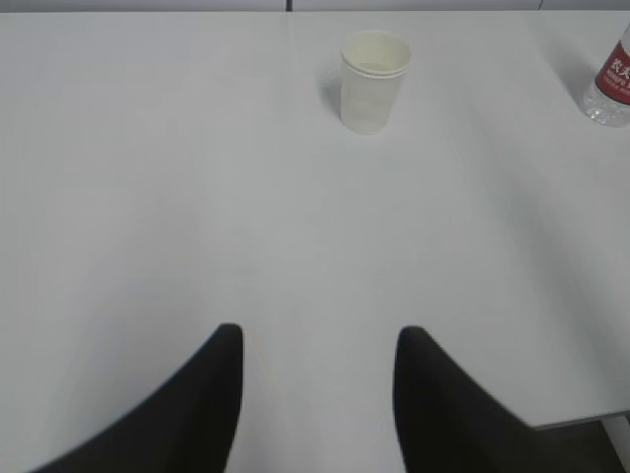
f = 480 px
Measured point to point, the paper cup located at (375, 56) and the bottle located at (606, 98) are 26 centimetres apart.
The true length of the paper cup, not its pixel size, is 10 centimetres.
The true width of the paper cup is 6 centimetres.
